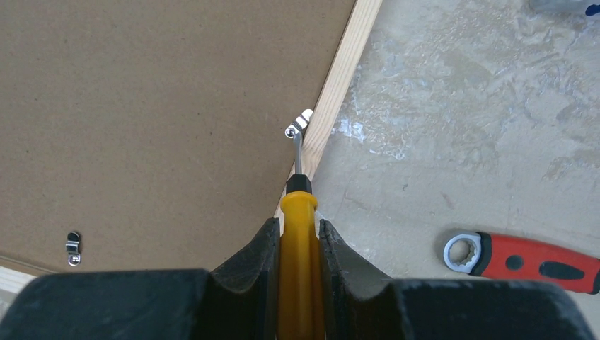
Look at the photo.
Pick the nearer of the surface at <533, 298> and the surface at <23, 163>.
surface at <533, 298>
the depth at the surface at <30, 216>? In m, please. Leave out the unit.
0.205
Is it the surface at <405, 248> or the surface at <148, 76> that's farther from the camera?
surface at <405, 248>
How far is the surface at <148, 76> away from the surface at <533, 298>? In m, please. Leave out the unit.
0.224
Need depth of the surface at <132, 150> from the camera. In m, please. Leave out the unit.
0.205
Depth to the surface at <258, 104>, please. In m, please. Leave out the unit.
0.208
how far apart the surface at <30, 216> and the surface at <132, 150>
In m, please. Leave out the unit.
0.082
